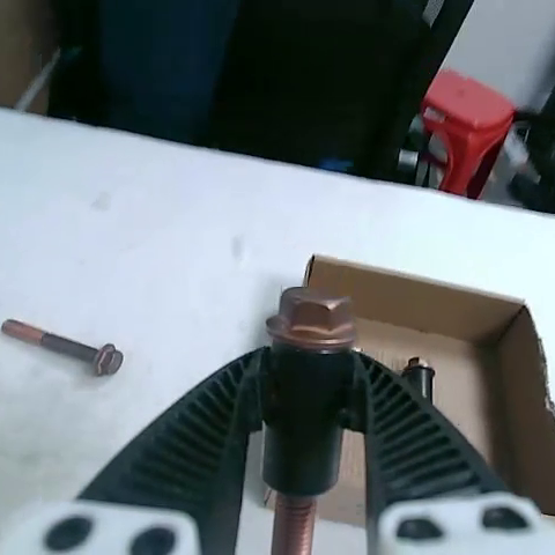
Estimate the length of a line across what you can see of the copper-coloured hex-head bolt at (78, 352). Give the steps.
True size ≈ 6.5 cm
Endpoints: (10, 336), (121, 363)
Size in the image = sqrt((121 - 10)^2 + (363 - 336)^2) = 114 px
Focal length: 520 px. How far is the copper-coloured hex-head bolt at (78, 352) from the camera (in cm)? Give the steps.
Distance = focal length * true size / size in the image = 520 * 6.5 / 114 = 29.6 cm
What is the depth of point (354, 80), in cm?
60.9
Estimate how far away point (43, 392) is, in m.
0.29
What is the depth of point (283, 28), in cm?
52.7
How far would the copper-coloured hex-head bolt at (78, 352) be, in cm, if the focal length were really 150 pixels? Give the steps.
Distance = focal length * true size / size in the image = 150 * 6.5 / 114 = 8.6 cm
